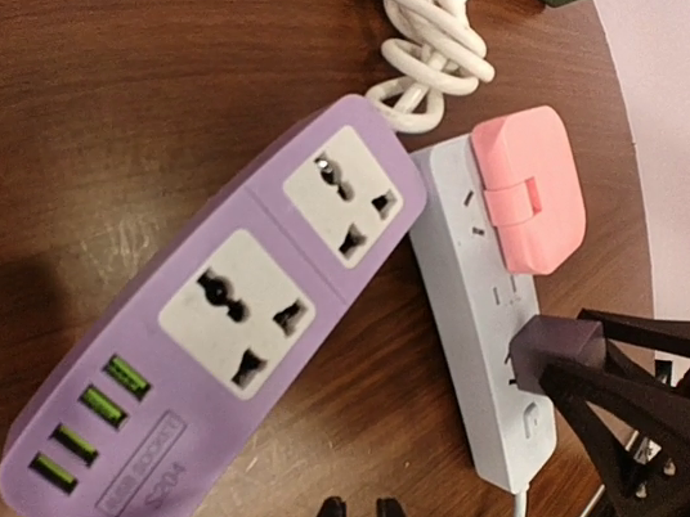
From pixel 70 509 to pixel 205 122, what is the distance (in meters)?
0.12

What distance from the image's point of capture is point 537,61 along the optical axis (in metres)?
0.28

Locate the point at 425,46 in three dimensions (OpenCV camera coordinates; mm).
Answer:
(35, -95, 177)

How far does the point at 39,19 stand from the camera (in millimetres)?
102

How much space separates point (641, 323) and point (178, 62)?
20.2cm

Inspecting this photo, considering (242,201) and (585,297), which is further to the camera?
(585,297)

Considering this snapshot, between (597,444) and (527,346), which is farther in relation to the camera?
(527,346)

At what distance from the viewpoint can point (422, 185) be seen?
0.15 metres

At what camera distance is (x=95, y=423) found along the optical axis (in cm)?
8.3

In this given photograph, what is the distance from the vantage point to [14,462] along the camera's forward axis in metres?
0.07

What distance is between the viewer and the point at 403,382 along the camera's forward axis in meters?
0.18

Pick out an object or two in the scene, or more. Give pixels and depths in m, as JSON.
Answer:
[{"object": "dark plug", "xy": [552, 351], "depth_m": 0.154}, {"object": "purple strip", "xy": [219, 344], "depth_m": 0.104}]

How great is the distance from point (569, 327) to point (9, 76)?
22.3 cm

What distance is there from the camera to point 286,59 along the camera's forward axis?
156 mm

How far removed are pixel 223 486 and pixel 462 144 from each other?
5.88 inches

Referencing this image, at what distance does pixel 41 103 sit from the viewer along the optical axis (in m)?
0.10

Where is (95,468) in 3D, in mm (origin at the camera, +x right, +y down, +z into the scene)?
(-59, 48, 81)

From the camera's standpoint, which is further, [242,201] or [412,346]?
[412,346]
